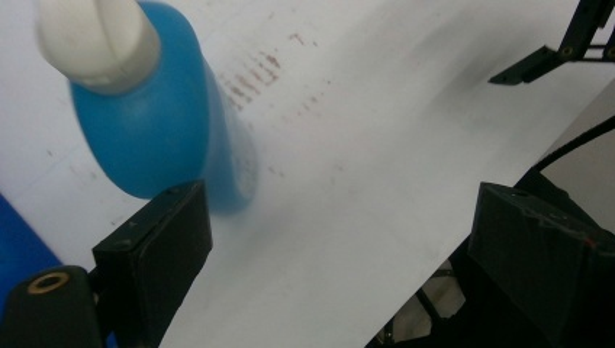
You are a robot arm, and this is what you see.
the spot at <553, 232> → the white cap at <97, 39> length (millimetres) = 127
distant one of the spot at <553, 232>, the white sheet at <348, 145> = white sheet at <348, 145>
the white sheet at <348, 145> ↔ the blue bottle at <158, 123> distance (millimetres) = 198
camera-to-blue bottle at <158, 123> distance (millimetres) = 115
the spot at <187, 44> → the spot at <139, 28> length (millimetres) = 28
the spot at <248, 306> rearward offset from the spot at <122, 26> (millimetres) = 172
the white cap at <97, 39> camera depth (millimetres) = 91
